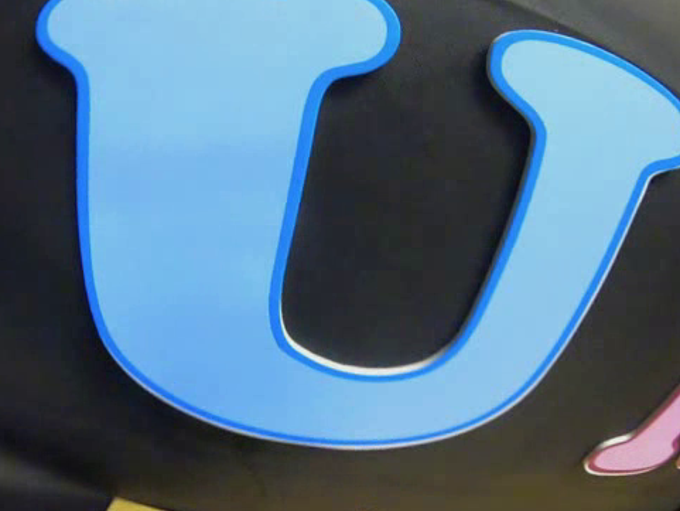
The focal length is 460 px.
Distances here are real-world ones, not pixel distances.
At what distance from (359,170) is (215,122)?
73 mm

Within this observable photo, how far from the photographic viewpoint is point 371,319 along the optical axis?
0.256m

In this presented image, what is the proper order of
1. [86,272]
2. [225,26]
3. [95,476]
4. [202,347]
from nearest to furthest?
[225,26]
[86,272]
[202,347]
[95,476]

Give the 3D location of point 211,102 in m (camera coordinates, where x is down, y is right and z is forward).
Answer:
(-0.084, -0.056, 0.199)

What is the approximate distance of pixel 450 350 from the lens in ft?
0.862

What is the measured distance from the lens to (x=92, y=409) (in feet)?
0.963

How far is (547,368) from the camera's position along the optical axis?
0.270 m

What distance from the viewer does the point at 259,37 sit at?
0.187 metres

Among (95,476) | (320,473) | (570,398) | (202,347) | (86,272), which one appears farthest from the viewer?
(95,476)

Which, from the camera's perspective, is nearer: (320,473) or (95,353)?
(95,353)

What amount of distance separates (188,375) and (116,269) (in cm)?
9.2

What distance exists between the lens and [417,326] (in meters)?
0.259

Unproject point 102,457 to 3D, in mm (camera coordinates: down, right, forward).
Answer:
(211, -218, 340)

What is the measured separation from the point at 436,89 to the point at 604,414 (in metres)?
0.293

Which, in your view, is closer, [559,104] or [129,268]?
[559,104]

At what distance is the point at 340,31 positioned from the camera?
18.8 cm

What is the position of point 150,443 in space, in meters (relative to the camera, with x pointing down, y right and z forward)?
(0.174, -0.153, 0.317)

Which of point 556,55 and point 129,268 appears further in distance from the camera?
point 129,268

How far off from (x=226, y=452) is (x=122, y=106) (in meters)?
0.293

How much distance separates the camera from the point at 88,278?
0.234 meters

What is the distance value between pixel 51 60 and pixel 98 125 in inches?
2.03

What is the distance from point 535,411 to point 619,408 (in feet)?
0.272

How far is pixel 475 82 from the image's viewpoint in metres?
0.200
